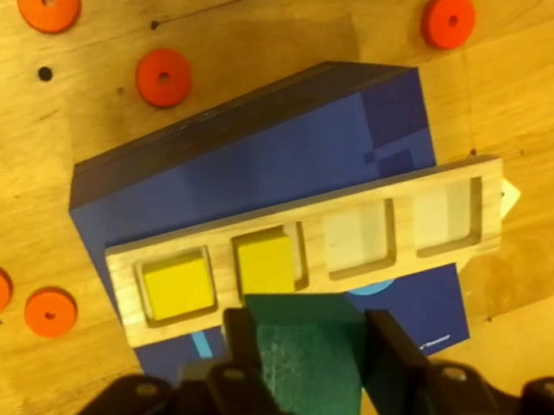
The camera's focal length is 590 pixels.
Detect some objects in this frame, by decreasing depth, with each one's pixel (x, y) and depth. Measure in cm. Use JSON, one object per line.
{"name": "orange disc", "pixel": [52, 312], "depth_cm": 43.6}
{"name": "orange disc", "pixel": [163, 77], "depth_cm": 39.1}
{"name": "wooden tray", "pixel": [346, 239], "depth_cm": 32.2}
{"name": "yellow block", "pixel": [176, 285], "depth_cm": 30.6}
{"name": "yellow block", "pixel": [264, 258], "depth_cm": 30.4}
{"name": "blue box", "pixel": [323, 128], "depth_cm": 30.3}

